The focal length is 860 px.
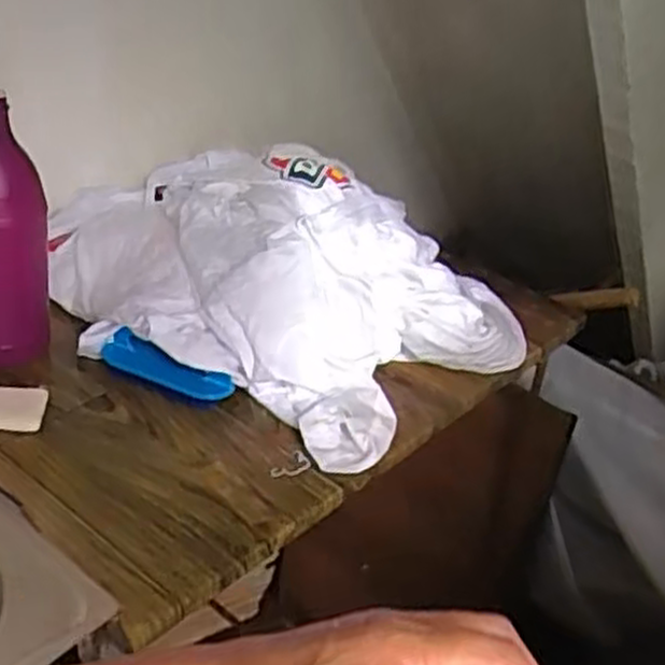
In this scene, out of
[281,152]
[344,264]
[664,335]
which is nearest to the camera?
[344,264]

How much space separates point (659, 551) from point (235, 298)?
68.5 cm

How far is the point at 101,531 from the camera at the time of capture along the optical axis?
637 mm

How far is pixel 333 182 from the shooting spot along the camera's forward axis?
0.93 meters

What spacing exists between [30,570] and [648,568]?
824mm

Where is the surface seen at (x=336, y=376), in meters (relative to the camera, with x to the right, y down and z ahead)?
(0.003, 0.041, 0.807)

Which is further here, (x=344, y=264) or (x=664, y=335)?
(x=664, y=335)

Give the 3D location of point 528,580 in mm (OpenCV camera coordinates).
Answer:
(278, 351, 1248)

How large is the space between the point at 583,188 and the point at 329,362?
957 millimetres

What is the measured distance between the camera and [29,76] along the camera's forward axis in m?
1.28

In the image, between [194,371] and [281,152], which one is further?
[281,152]

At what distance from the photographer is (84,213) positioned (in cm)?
98.4

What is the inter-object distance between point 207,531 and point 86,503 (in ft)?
0.33

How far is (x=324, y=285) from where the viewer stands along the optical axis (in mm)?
805

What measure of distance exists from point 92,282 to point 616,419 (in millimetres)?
728

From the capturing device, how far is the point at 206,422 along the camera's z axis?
29.98 inches

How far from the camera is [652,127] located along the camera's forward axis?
1.03 meters

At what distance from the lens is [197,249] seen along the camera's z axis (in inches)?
32.52

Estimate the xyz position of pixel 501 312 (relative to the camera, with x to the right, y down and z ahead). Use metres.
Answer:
(0.186, -0.022, 0.954)

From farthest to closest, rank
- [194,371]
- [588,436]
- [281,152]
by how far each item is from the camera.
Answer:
[588,436] → [281,152] → [194,371]

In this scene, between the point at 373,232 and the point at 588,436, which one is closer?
the point at 373,232

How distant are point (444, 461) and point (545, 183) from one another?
2.178 feet

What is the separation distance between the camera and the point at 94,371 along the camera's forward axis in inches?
31.23
